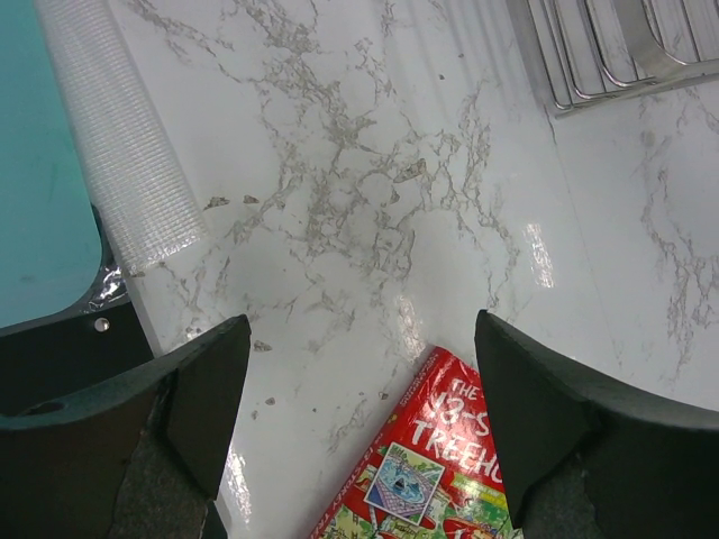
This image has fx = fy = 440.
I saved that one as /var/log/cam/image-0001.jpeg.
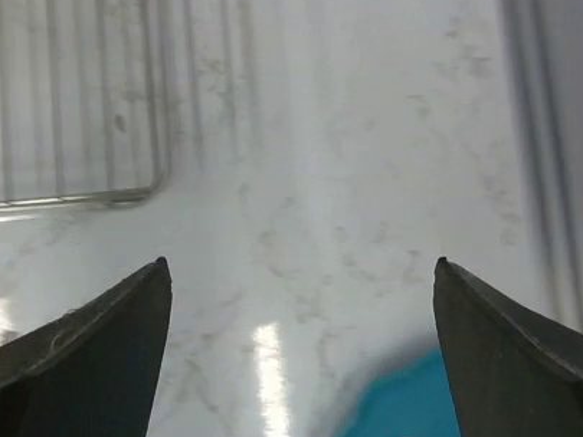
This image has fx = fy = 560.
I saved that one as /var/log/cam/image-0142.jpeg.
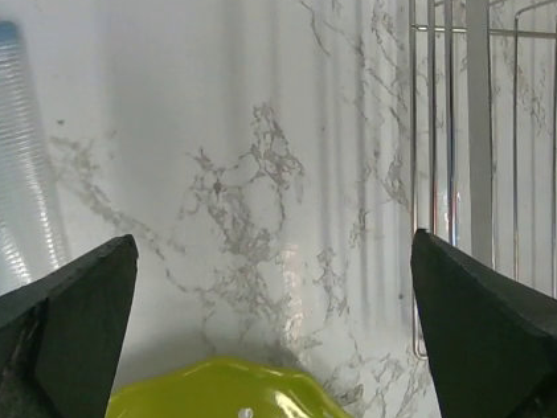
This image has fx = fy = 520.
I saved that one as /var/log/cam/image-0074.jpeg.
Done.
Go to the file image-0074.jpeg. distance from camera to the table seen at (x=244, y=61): 29.1 cm
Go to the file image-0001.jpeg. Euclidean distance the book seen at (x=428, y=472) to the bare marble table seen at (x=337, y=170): 19.7 cm
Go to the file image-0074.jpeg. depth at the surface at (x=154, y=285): 28.8 cm
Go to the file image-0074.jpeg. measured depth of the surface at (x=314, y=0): 29.9 cm
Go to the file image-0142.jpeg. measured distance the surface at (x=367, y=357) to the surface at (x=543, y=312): 12.7 cm
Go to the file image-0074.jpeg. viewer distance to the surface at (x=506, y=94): 34.0 cm
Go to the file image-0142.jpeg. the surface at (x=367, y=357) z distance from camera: 37.2 cm
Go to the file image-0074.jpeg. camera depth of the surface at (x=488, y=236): 34.5 cm
